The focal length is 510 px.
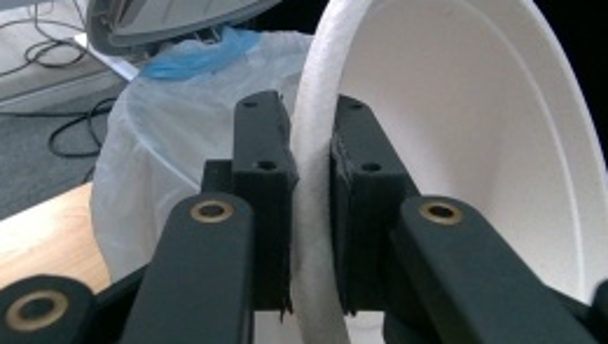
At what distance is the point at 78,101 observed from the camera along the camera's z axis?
1789 millimetres

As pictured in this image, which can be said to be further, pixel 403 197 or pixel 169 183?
pixel 169 183

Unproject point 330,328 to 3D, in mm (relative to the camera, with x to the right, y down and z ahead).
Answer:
(4, 27, 91)

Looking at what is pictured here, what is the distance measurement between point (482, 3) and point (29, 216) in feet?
1.572

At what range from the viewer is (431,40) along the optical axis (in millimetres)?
186

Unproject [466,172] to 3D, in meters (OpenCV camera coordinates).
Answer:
(0.066, 0.000, 0.213)

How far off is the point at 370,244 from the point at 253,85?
251mm

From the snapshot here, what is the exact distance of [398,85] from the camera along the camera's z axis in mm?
193

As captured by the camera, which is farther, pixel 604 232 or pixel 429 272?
pixel 604 232

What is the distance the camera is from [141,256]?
26.9 cm

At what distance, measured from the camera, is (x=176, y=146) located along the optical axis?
0.269m

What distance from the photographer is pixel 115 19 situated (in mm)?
221

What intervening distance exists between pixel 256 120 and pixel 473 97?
0.417ft

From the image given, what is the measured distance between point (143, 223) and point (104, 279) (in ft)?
0.783

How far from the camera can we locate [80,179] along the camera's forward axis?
1.481 metres

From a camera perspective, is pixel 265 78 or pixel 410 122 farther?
pixel 265 78

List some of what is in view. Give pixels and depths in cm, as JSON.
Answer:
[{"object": "bowl", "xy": [471, 118], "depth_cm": 20.6}]

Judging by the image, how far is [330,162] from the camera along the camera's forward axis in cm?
9.6
